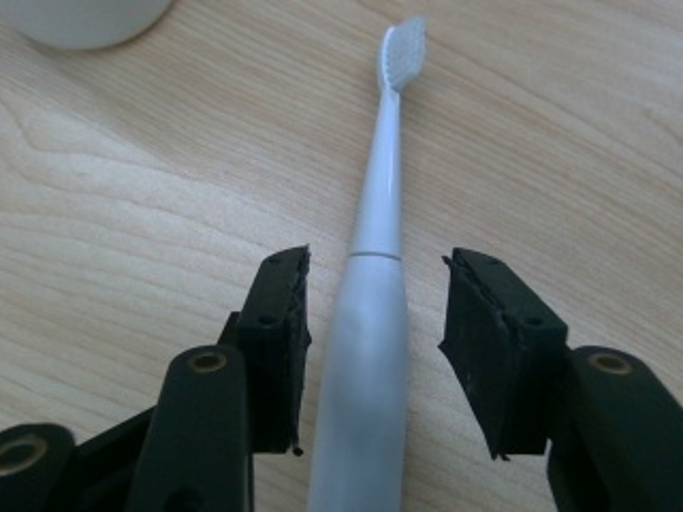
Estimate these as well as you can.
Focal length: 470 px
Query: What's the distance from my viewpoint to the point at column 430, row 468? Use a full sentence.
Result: From the viewpoint of this photo, the point at column 430, row 468 is 138 mm away.
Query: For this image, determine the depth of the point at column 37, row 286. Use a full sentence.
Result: The camera sees the point at column 37, row 286 at a depth of 148 mm.
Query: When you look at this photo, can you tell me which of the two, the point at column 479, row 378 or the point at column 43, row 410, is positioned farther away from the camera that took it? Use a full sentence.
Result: In this photo, of the point at column 479, row 378 and the point at column 43, row 410, the more distant one is the point at column 43, row 410.
